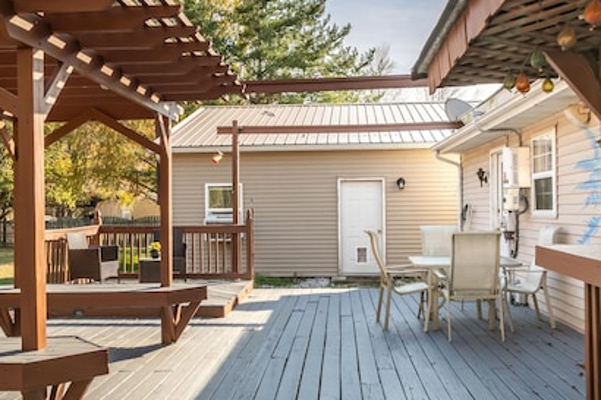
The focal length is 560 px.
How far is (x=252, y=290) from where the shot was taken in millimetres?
8984

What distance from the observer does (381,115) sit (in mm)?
13050

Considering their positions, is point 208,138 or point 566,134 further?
point 208,138

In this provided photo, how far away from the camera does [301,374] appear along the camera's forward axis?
14.4 feet

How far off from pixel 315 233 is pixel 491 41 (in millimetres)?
8896

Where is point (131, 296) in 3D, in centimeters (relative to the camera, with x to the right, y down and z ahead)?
(-148, 85, 492)

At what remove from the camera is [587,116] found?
5508 millimetres

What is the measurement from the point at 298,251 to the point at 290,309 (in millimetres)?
4223

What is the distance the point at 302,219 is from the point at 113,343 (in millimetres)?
6357

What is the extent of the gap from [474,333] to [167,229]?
10.7 feet

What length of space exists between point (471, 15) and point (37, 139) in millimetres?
2291

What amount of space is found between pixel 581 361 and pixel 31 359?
4094 mm

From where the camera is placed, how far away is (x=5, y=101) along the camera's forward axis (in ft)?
9.67

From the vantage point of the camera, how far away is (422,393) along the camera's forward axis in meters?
3.88

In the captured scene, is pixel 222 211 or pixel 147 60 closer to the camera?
pixel 147 60

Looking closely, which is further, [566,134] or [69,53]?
[566,134]

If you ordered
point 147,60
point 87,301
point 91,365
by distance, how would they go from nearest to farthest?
1. point 91,365
2. point 147,60
3. point 87,301

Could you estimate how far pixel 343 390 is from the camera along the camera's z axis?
3.97m

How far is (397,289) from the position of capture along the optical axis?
5936mm

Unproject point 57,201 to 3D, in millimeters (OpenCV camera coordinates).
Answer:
(-8509, 56, 19703)

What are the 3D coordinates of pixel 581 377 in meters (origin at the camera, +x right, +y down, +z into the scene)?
(2.08, 1.31, 4.15)

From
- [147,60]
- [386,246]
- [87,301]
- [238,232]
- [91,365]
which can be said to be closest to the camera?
[91,365]

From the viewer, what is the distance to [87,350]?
2.97m
